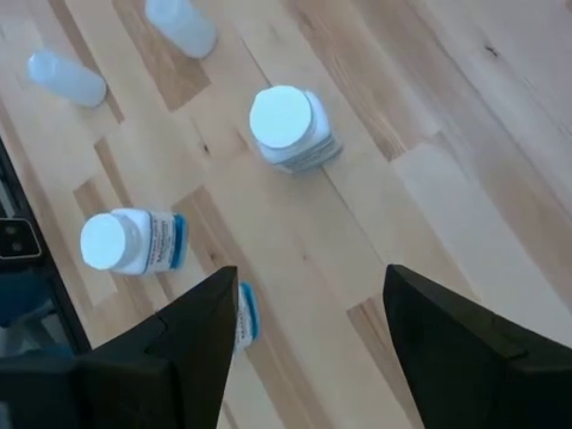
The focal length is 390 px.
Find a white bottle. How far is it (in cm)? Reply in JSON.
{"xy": [58, 73], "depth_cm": 32.7}
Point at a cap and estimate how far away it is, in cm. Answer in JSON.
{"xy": [280, 118], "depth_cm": 23.5}
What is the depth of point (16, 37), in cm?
42.2
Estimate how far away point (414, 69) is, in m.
0.29
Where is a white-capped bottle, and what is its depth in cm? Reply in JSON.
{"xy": [299, 144], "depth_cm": 23.8}
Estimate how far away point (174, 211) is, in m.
0.35
